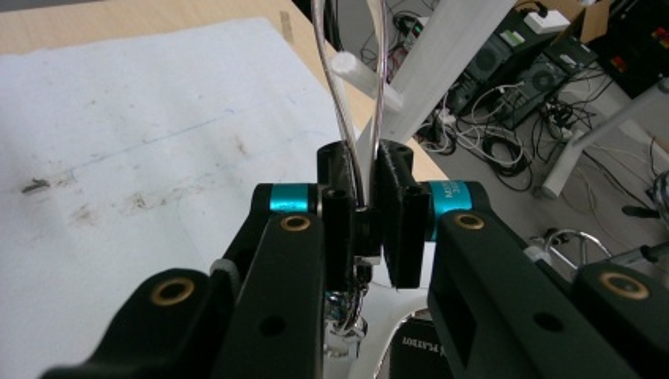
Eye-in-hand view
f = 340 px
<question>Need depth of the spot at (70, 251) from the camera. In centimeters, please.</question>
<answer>24.1cm.</answer>
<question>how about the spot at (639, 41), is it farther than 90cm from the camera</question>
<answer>yes</answer>
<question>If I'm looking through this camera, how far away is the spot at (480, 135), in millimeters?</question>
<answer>1462mm or so.</answer>
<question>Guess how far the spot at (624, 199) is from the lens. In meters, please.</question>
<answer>About 1.535m from the camera.</answer>
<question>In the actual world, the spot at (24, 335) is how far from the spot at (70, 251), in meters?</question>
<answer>approx 0.055m</answer>
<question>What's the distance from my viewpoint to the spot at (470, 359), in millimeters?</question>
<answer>64mm, roughly.</answer>
